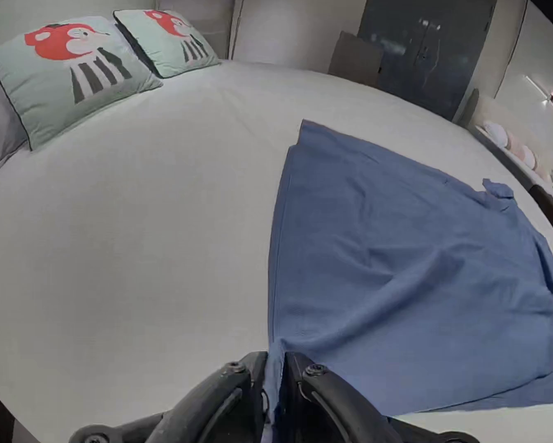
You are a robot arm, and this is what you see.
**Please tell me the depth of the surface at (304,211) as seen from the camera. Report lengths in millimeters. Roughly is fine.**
226

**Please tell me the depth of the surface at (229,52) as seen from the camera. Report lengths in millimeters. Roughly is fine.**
2153

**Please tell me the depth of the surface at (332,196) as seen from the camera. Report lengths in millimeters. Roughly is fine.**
250

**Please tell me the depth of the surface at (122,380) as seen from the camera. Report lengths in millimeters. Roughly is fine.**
100

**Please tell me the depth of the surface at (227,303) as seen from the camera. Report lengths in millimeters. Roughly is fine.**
152

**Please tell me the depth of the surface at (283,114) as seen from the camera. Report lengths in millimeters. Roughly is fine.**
435

